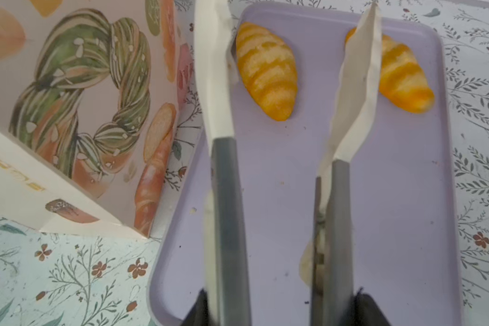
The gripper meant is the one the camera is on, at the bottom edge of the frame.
Should the end effector go left or right so it's aligned with the lilac tray near column 403, row 188? Reply in plain English. My answer: right.
Project the fingertip-to-striped croissant-shaped roll near column 266, row 62 vector onto the approach axis: how long is it? Report lengths in cm. Reply in plain English. Estimated 28.0 centimetres.
For this frame, decide whether the end effector is aligned with the striped croissant-shaped roll near column 266, row 62 to within 4 centimetres. Yes
Estimate how much forward motion is left before the fingertips come level with the lilac tray near column 403, row 188. Report lengths in cm. Reply in plain English. Close to 20.3 centimetres.
